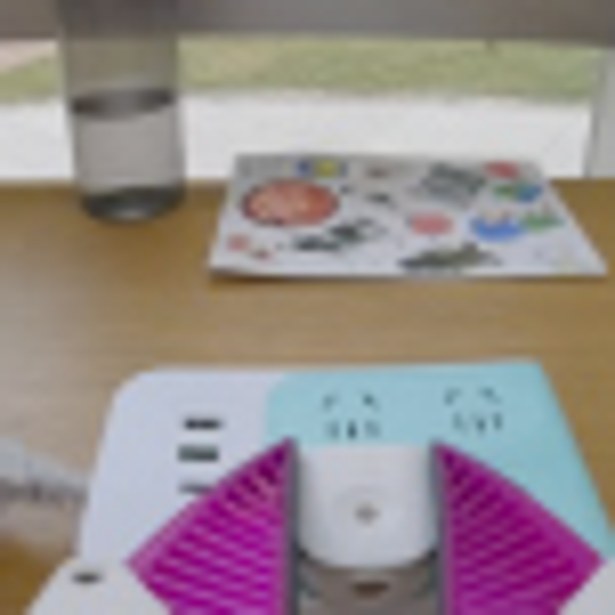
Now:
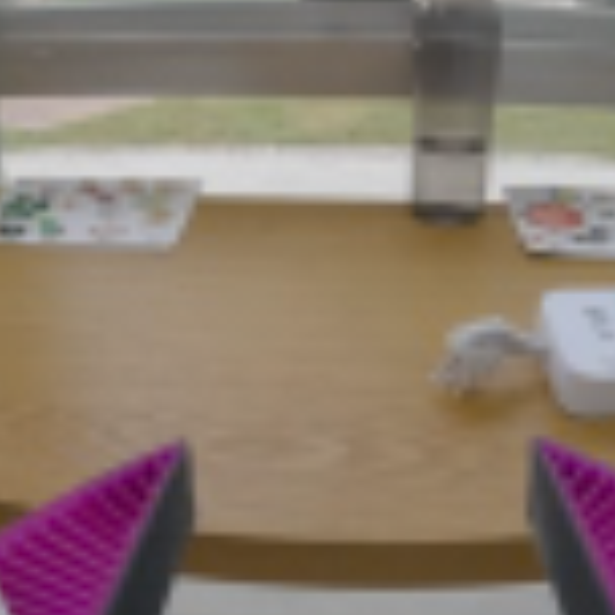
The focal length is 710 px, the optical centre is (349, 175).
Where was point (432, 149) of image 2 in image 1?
[92, 107]
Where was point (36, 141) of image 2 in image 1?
out of view
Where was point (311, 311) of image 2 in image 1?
out of view
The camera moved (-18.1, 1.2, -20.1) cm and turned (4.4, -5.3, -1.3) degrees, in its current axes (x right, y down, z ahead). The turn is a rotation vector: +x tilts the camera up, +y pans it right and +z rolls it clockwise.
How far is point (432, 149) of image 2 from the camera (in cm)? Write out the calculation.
Match in image 1: (92, 107)
Lens distortion: too large to triangulate
Depth by eye ~ 59.9 cm
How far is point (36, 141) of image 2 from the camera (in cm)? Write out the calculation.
Match in image 1: out of view, so can't triangulate
Depth by eye ~ 81.8 cm
